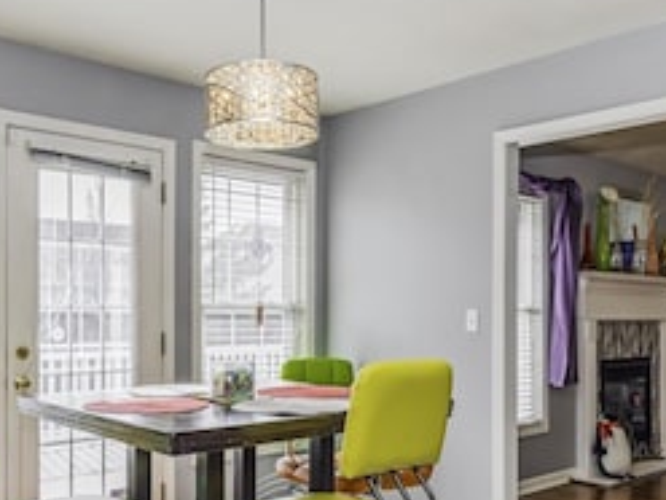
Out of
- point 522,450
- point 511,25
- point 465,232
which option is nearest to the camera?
point 511,25

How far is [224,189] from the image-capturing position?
4563 mm

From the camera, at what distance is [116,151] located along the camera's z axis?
405cm

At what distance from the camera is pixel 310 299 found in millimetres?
4930

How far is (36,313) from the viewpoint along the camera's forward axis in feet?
12.1

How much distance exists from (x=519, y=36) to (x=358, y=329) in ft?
6.35

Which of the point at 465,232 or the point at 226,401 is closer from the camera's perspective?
the point at 226,401

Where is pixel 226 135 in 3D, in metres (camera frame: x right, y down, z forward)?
(-0.39, -0.41, 2.91)

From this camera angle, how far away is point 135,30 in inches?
141

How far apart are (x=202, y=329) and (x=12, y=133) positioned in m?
1.42

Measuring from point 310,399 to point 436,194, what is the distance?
2037 mm

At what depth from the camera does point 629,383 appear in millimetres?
6215

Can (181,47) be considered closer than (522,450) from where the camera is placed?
Yes

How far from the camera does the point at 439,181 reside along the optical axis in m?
4.44

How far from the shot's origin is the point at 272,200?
15.9ft

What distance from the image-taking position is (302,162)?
4.93 metres

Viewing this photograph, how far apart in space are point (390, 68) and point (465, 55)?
41 cm

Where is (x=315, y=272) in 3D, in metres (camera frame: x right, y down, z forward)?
(-0.11, 0.16, 4.98)

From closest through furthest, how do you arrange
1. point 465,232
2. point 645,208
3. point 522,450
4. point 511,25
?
1. point 511,25
2. point 465,232
3. point 522,450
4. point 645,208

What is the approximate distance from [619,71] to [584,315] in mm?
2459

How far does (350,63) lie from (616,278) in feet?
9.79

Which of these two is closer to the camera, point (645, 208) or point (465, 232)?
point (465, 232)

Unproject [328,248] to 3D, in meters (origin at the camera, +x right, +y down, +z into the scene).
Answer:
(-0.03, 0.00, 5.03)
